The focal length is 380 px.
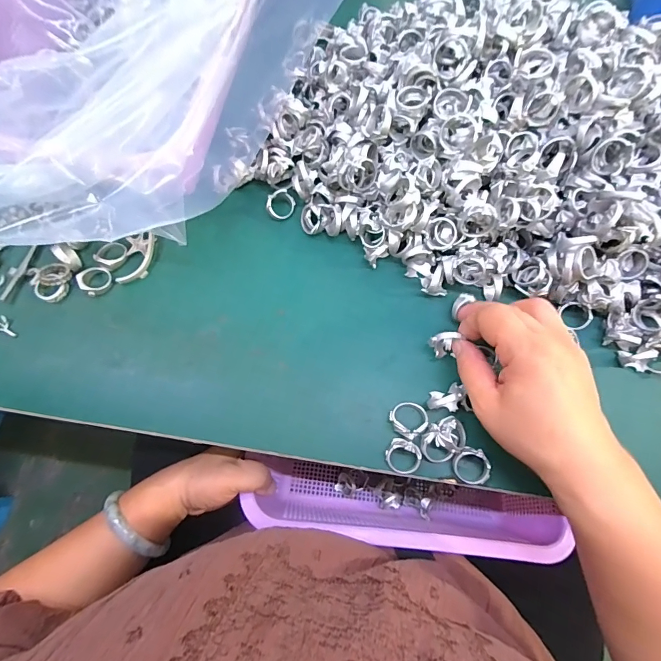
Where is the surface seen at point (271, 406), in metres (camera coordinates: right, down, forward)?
(-0.045, 0.058, 0.289)

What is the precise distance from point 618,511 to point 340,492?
25.5 centimetres

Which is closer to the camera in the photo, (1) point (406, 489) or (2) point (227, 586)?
(2) point (227, 586)

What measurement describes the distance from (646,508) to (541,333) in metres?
0.110

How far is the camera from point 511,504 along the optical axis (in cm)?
40.0

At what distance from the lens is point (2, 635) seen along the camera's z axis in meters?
0.221

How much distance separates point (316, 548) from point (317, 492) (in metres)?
0.163

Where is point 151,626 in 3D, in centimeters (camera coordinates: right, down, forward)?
(-7.9, 13.0, 16.7)

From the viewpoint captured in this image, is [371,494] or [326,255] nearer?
[326,255]

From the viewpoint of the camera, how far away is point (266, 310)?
30.6 cm

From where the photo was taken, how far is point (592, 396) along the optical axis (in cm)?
22.7

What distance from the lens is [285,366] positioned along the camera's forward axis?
0.973ft

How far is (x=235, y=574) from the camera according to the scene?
19.7cm

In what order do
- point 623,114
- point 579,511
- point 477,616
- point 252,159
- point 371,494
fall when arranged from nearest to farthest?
point 579,511, point 477,616, point 623,114, point 252,159, point 371,494

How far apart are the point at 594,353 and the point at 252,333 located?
268 mm

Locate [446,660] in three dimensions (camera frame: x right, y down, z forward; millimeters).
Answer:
(52, 150, 172)

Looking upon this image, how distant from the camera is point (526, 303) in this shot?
0.262 metres

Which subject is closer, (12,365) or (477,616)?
(477,616)

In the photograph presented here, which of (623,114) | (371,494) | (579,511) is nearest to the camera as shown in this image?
(579,511)

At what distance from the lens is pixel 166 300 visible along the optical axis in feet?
1.006

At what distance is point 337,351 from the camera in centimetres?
29.6

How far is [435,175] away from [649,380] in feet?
0.737

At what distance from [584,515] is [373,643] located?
0.133m
